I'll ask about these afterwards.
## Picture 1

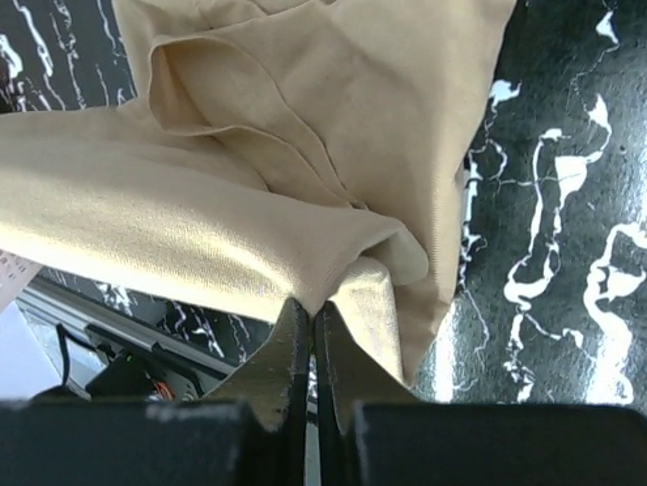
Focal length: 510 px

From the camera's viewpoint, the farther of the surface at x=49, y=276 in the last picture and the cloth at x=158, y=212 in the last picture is the surface at x=49, y=276 in the last picture.
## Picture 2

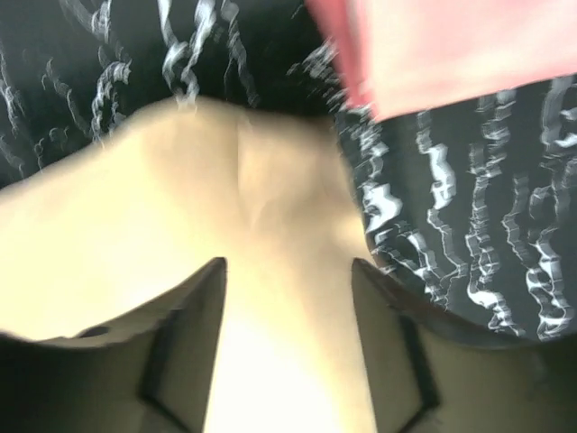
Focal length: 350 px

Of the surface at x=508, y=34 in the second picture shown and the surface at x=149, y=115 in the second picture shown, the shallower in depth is the surface at x=508, y=34 in the second picture shown.
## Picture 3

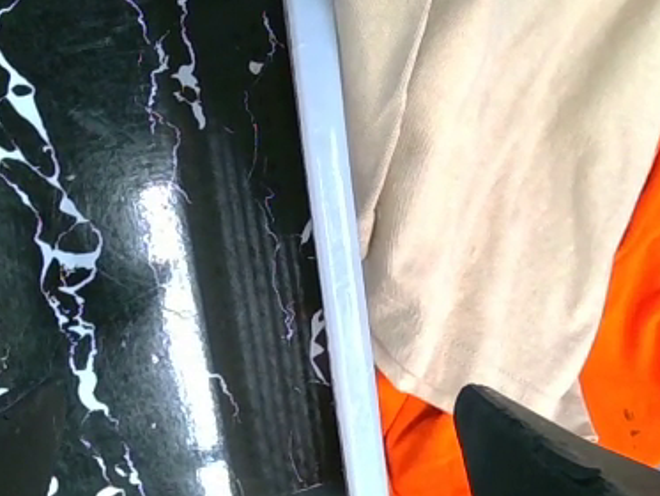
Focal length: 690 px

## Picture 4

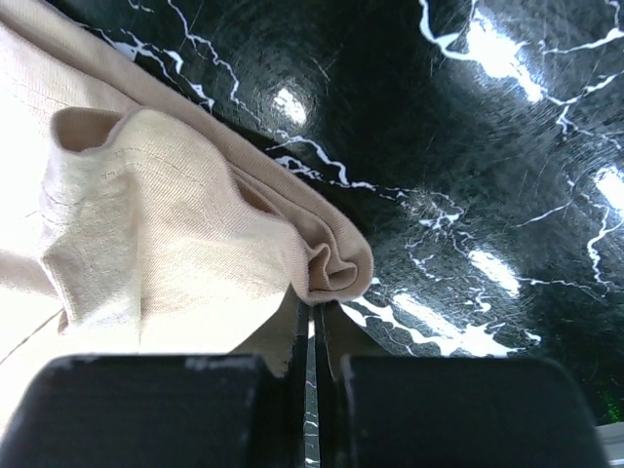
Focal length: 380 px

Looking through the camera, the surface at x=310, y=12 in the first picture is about 10 in away.
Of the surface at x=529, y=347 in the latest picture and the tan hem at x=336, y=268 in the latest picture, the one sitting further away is the surface at x=529, y=347 in the latest picture.
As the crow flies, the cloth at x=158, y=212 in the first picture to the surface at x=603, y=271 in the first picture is 8 in.
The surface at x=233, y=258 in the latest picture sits 5 in from the camera.
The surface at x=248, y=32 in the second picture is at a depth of 10 in.
